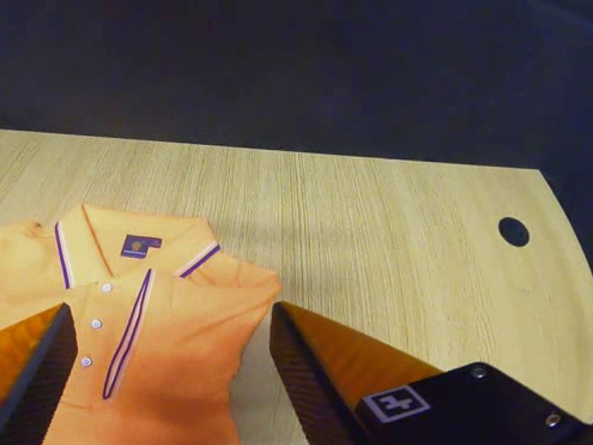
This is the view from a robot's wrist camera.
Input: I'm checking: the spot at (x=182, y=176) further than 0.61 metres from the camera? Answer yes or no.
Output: no
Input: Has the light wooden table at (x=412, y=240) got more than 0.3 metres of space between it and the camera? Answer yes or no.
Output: yes
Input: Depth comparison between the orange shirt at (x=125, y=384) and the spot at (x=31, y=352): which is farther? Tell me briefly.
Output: the orange shirt at (x=125, y=384)
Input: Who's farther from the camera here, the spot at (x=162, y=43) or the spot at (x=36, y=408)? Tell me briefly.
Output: the spot at (x=162, y=43)
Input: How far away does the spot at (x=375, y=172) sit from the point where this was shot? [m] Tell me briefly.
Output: It's roughly 0.526 metres from the lens.
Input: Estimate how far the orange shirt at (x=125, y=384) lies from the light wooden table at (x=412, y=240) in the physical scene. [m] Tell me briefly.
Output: Looks like 0.348 metres.
